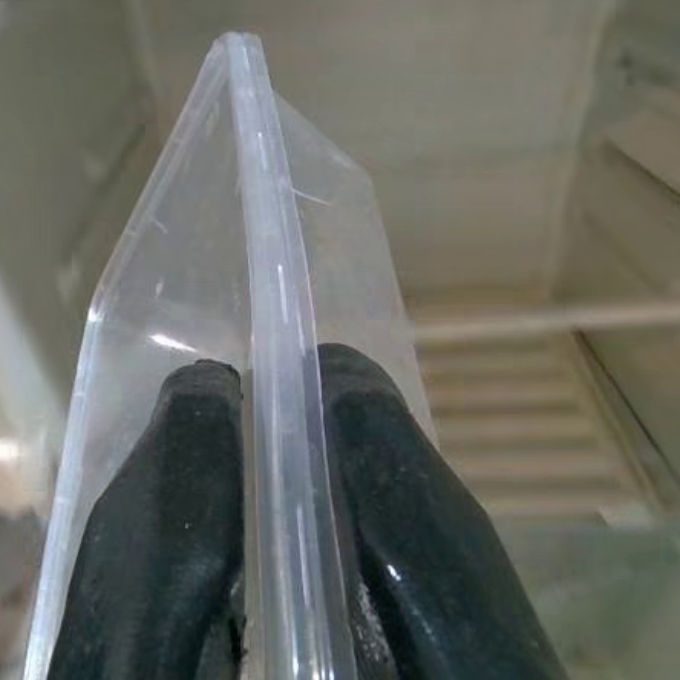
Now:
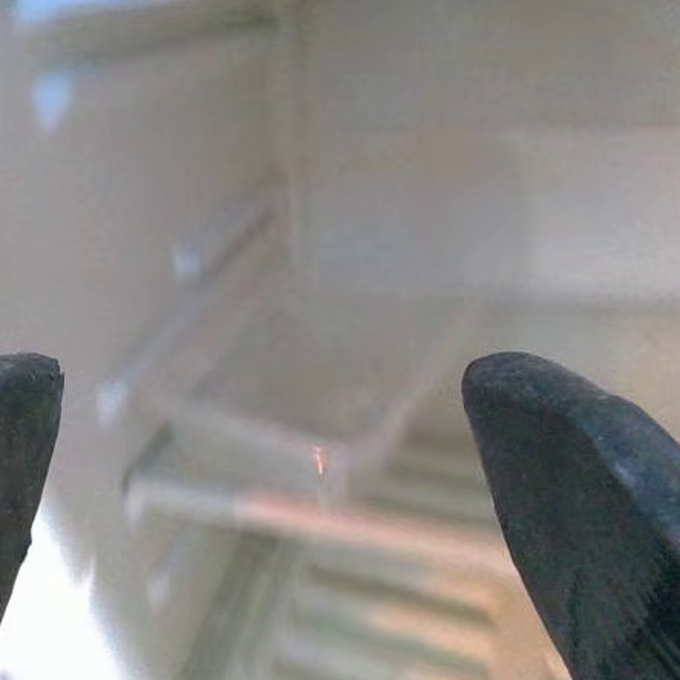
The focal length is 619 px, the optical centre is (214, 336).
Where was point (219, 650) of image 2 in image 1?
hidden
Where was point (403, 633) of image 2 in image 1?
hidden
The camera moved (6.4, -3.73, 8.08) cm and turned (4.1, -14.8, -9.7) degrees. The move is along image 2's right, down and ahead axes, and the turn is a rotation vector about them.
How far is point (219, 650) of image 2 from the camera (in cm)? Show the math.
Same point in image 1: hidden, so can't triangulate
Depth by eye: about 37.3 cm
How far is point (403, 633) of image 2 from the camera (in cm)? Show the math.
Same point in image 1: hidden, so can't triangulate
Depth by eye: about 36.1 cm
